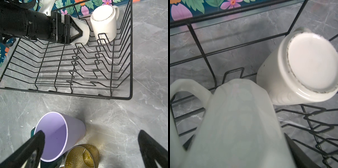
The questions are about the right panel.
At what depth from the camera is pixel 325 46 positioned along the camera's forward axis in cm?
10.8

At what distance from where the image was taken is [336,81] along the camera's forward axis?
10.0cm

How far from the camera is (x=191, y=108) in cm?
15.9

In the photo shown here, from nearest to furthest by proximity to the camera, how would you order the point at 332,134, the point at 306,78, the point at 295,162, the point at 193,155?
the point at 193,155 < the point at 295,162 < the point at 306,78 < the point at 332,134

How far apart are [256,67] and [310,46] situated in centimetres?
11.6

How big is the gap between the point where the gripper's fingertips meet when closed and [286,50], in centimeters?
9.2

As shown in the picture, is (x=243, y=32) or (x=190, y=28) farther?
(x=243, y=32)

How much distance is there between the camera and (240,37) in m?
0.214

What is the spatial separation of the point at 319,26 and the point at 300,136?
268 mm

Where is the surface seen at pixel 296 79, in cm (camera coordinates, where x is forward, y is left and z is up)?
(9.2, -3.9, 0.4)

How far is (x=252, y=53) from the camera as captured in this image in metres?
0.214

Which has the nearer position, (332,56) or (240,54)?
(332,56)

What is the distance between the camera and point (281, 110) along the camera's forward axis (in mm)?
201

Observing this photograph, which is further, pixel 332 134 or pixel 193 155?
pixel 332 134

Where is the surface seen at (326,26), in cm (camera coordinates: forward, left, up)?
(28.5, -19.3, 14.7)

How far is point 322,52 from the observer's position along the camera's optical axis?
10.7 centimetres

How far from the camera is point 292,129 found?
20.1 centimetres

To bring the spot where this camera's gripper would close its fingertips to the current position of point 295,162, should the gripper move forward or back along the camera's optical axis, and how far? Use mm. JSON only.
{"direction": "back", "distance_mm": 23}

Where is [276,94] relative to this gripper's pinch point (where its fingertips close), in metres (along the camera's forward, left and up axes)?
(0.029, -0.040, 0.038)

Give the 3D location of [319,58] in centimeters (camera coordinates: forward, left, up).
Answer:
(10.5, -6.5, 2.4)

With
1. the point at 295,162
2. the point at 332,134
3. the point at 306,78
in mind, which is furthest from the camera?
the point at 332,134

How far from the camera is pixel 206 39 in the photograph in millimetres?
193

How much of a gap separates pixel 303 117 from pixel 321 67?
14.1cm

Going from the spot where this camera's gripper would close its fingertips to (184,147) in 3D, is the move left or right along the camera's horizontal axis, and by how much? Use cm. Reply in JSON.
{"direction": "left", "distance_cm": 3.4}

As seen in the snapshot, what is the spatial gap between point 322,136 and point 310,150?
3.8 centimetres

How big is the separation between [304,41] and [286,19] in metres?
0.194

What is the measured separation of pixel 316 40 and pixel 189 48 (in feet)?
0.700
